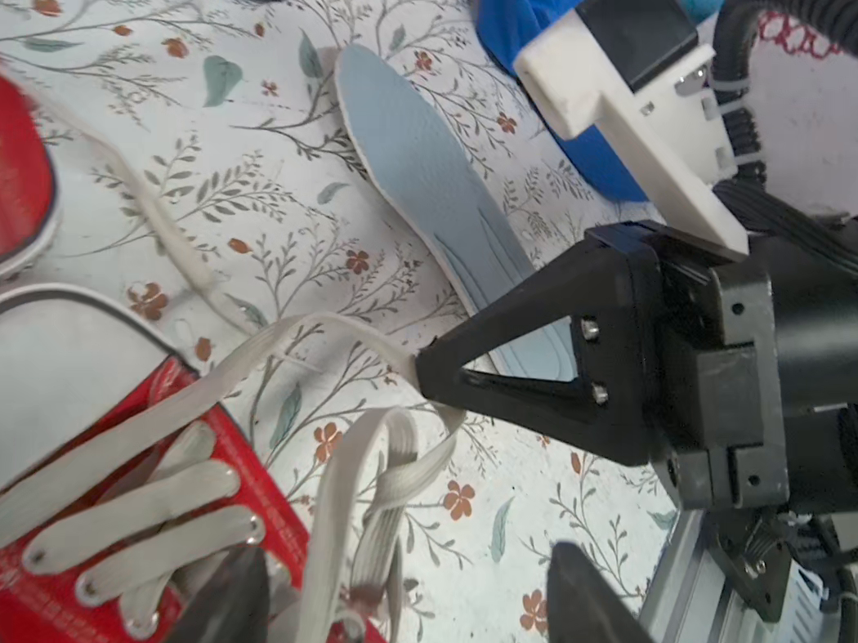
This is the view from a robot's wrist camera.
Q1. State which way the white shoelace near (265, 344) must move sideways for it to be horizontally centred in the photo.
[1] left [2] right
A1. 2

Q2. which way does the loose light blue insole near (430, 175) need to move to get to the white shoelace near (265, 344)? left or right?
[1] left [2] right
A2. 1

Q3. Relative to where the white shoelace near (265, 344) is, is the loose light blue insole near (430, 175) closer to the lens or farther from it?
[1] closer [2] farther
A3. 2

